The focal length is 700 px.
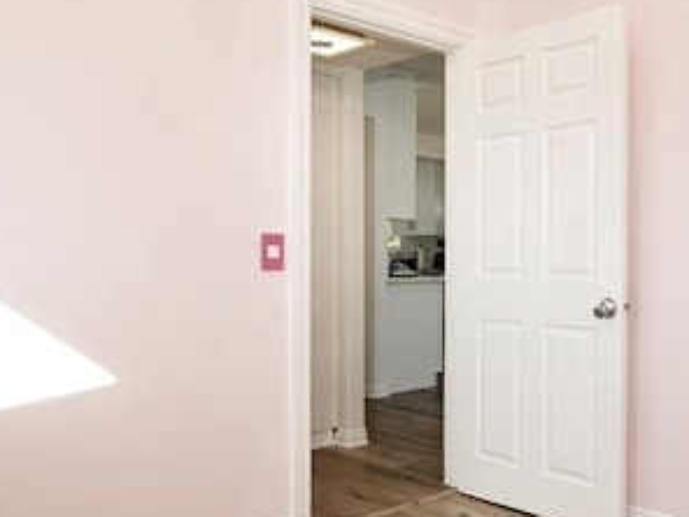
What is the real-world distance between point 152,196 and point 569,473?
74.7 inches

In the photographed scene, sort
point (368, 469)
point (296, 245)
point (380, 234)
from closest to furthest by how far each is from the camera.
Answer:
1. point (296, 245)
2. point (368, 469)
3. point (380, 234)

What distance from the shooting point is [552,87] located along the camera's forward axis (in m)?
2.81

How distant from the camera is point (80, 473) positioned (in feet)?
7.81

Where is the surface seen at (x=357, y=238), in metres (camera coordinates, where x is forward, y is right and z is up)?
(4.34, 0.10, 0.12)

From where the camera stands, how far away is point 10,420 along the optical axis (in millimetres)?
2267

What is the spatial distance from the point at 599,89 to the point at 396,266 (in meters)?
3.86

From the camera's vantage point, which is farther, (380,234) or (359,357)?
(380,234)

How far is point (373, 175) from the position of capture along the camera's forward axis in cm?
539

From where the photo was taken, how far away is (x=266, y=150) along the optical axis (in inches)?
108

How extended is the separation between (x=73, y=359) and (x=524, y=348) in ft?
5.61

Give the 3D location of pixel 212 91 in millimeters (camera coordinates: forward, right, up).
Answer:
(2628, -451, 598)

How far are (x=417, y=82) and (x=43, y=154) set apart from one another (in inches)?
155

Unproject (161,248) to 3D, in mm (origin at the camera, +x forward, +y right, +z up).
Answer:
(2532, -602, 37)

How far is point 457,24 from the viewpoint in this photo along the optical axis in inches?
128

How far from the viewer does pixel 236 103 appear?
2.67 meters

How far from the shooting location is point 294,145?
2.78 m

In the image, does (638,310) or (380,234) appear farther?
(380,234)

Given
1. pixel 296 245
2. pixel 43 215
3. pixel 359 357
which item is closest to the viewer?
pixel 43 215

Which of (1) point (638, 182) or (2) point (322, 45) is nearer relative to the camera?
(1) point (638, 182)

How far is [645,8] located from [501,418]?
5.97ft

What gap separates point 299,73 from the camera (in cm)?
278

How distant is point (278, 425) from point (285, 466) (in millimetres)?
166
